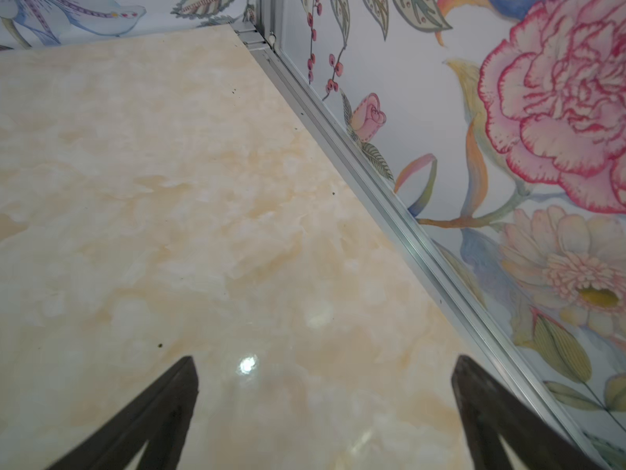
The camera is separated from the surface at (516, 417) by 6.7 cm.
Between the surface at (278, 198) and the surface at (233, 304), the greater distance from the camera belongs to the surface at (278, 198).
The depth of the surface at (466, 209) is 27.8 cm.
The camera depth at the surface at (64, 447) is 16.9 cm.
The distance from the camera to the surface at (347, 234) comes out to 26.7 cm.
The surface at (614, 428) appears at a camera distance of 23.7 cm.
